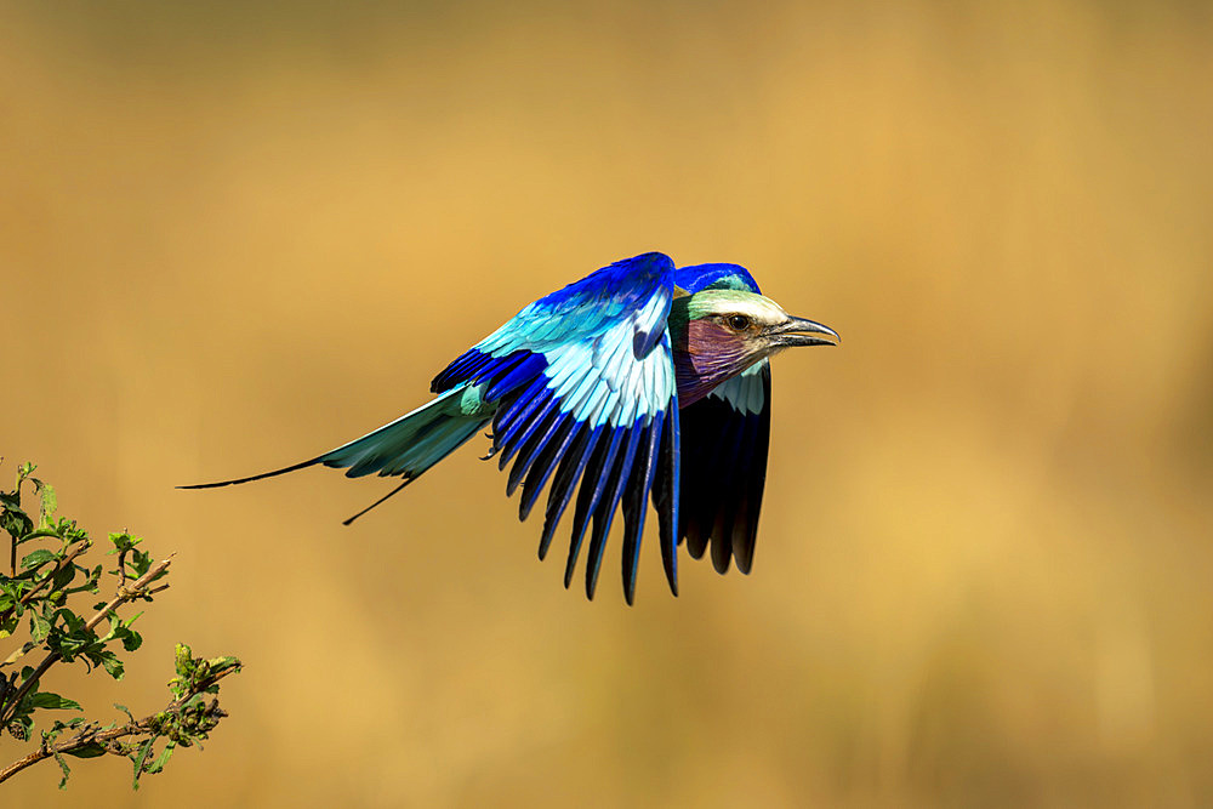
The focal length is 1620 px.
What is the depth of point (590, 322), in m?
0.857
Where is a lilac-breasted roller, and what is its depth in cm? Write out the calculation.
Pixel: (611, 412)
Edge pixels: (194, 485), (835, 340)
Apparent size = sqrt((835 - 194)^2 + (485 - 340)^2) = 657 px
Real size: about 35.0 cm
Distance from the camera = focal length * real size / apparent size = 1620 * 35.0 / 657 = 86.3 cm
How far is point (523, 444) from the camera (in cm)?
81.3
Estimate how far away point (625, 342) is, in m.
0.842
